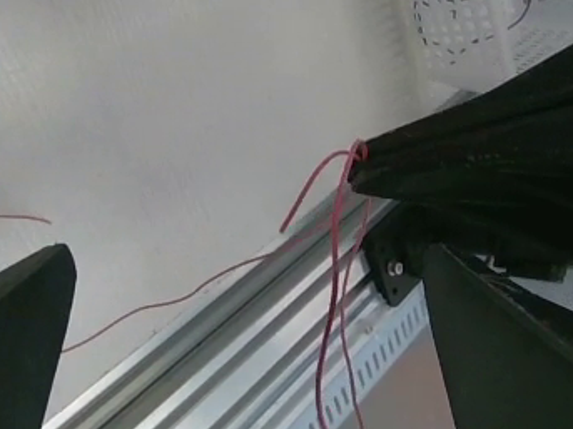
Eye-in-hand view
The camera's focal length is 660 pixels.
(1) How big is the depth gap between the spot at x=471, y=10 and the spot at x=527, y=111? (Unit: mm) Number only.
Solution: 329
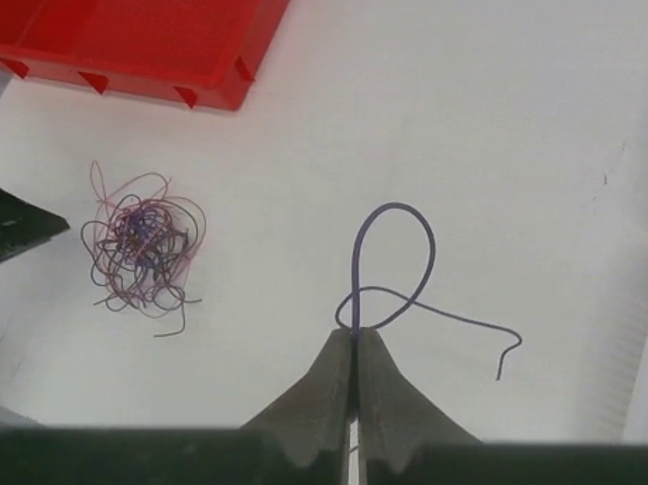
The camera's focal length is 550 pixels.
(2) How big is the depth gap between the spot at x=7, y=188 and the spot at x=91, y=296? (Unit: mm) Number only.
Solution: 100
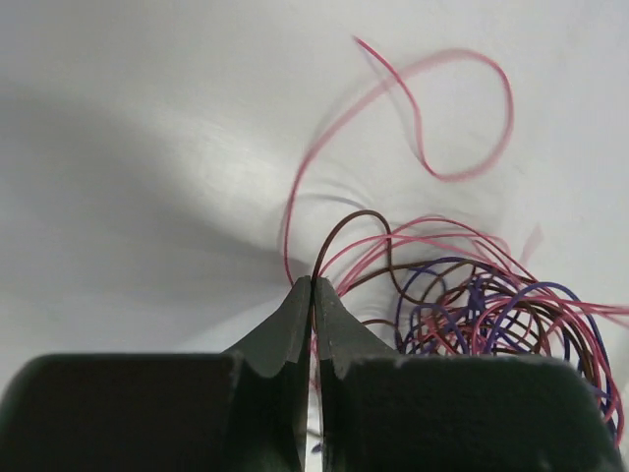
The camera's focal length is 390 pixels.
(3) How big is the depth gap between the spot at x=596, y=277 and the spot at x=255, y=130? (Unit: mm) Number only.
Solution: 145
